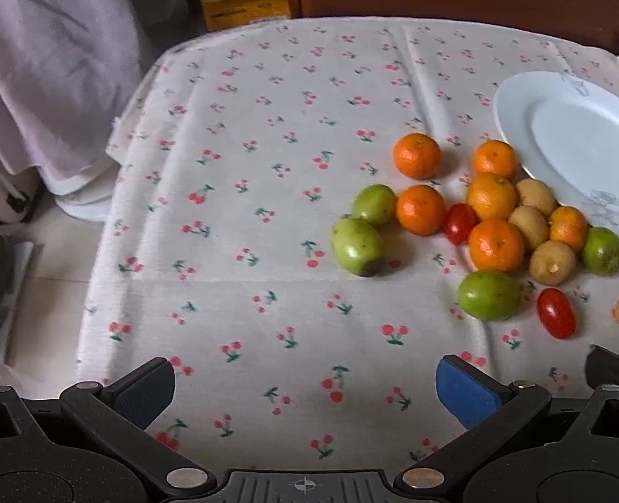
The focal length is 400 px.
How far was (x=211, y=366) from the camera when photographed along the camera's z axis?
19.7 cm

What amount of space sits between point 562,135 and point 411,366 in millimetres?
239

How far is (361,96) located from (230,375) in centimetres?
24.1

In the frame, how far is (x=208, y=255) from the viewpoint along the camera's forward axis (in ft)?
0.772

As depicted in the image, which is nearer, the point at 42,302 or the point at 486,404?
the point at 486,404

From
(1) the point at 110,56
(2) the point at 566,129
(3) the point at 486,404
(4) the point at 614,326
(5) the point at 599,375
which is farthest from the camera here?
(1) the point at 110,56

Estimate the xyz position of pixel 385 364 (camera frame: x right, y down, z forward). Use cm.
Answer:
(3.8, 5.7, 19.4)

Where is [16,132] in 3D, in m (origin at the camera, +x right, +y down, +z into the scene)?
(-0.459, -0.192, 0.491)

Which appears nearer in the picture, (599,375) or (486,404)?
(486,404)

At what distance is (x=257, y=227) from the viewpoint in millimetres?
246

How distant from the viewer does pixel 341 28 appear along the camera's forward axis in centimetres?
37.9

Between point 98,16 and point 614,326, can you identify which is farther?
point 98,16

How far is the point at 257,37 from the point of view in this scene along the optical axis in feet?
1.239

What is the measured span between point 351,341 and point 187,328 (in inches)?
3.48

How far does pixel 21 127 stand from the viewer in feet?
1.491

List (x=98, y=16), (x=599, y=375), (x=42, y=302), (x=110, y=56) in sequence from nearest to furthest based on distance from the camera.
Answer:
1. (x=599, y=375)
2. (x=98, y=16)
3. (x=110, y=56)
4. (x=42, y=302)

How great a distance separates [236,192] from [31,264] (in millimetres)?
614

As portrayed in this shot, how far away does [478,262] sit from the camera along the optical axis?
0.210m

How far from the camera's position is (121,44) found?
17.56 inches

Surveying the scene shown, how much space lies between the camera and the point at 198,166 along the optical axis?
277 millimetres

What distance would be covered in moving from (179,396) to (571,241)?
23.8 cm

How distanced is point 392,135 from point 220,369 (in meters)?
0.203

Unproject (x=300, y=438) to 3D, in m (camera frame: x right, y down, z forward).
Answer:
(-0.004, 0.088, 0.176)
